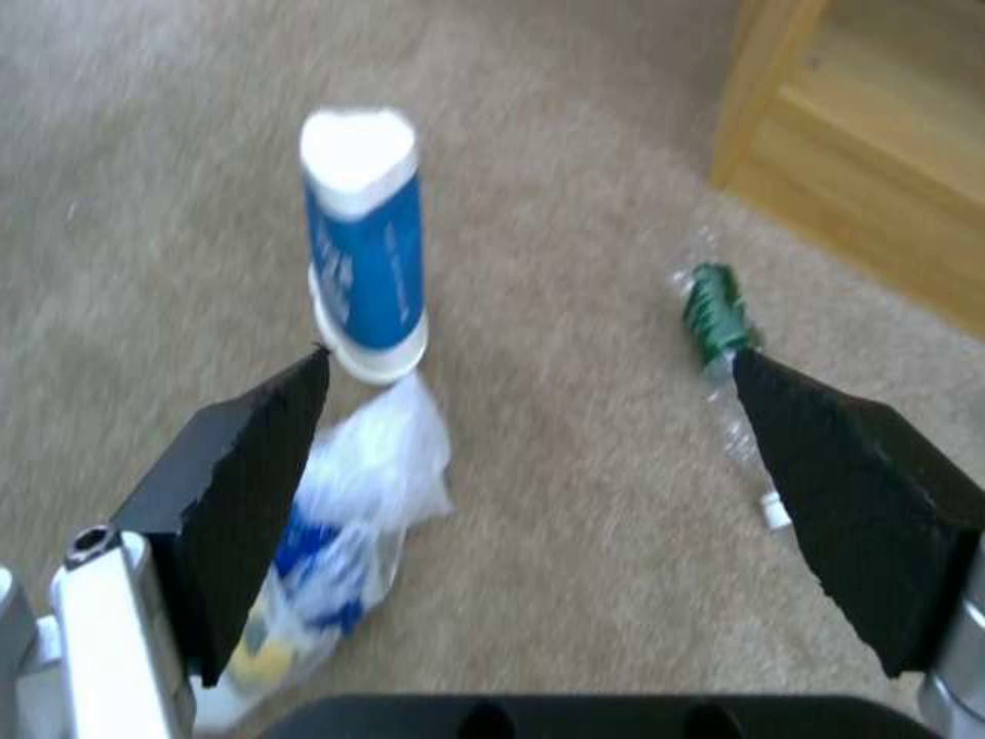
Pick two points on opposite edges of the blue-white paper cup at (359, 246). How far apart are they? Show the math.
Physical size ≈ 7.0 cm
Edges: (310, 250), (424, 241)
Apparent size = √((424 − 310)² + (250 − 241)²) = 114 px
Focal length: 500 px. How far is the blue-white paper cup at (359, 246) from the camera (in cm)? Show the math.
Depth = focal length × physical size ÷ apparent size = 500 × 7.0 ÷ 114 = 30.7 cm
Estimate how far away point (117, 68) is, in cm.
42.9
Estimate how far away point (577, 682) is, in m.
0.293
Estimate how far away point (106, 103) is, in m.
0.410
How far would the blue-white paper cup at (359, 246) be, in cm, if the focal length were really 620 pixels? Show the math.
Depth = focal length × physical size ÷ apparent size = 620 × 7.0 ÷ 114 = 38.1 cm
